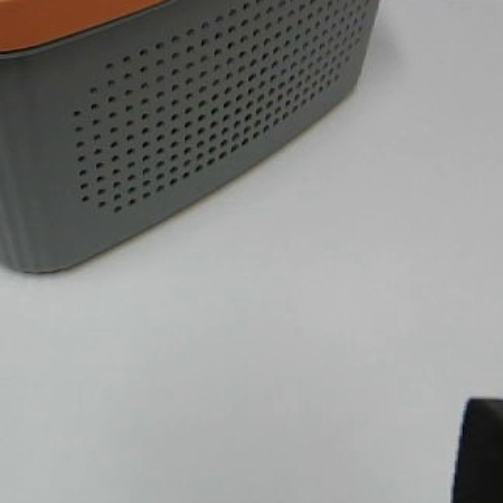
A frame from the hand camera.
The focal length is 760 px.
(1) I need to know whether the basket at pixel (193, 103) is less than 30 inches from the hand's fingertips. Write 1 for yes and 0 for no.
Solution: 1
